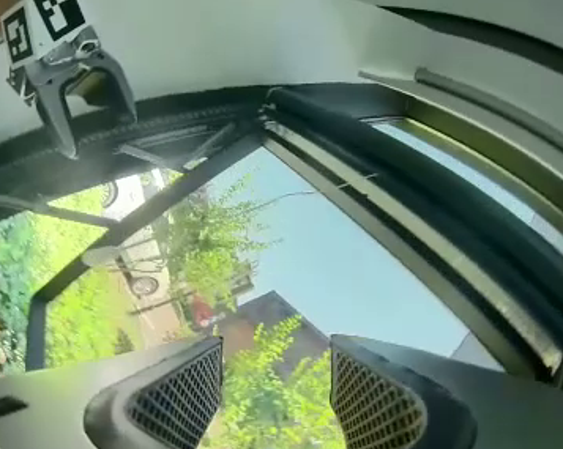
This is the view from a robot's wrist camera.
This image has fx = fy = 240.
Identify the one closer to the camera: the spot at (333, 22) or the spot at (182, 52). the spot at (182, 52)
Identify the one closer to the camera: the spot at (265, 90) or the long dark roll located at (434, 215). the long dark roll located at (434, 215)
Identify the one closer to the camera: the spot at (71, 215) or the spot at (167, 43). the spot at (167, 43)
